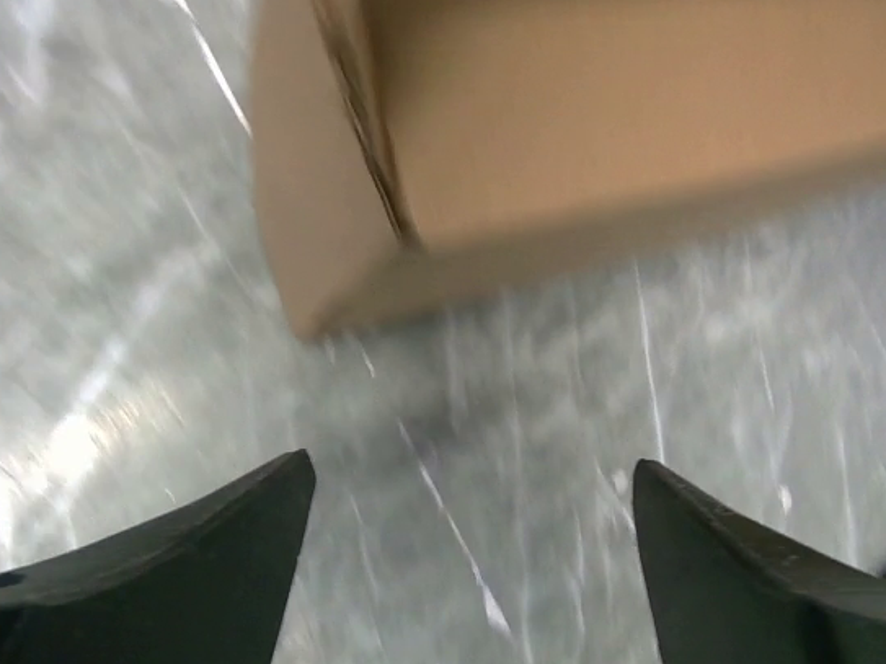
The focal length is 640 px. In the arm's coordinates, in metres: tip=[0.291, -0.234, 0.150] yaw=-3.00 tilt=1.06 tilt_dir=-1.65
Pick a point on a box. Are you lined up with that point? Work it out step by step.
Box: pixel (456, 149)
Spot straight below the gripper: (367, 475)
Error right in the picture ≈ -0.020 m (measured parallel to the ground, though from here the point appears right of the landing spot)
Error up in the picture ≈ 0.052 m
Picture right, in the arm's axes = (cos(yaw), sin(yaw)) = (cos(-3.00), sin(-3.00)) = (-0.990, -0.141)
Picture up, in the arm's axes = (-sin(yaw), cos(yaw)) = (0.141, -0.990)
Move = error right * picture right + error up * picture up = -0.020 * (-0.990, -0.141) + 0.052 * (0.141, -0.990) = (0.027, -0.049) m
New position = tip + move = (0.291, -0.234) + (0.027, -0.049) = (0.318, -0.283) m
Distance to move = sqrt(0.027^2 + (-0.049)^2) = 0.056 m
Lined up (within 0.02 m)? 0.056 >= 0.02, so no
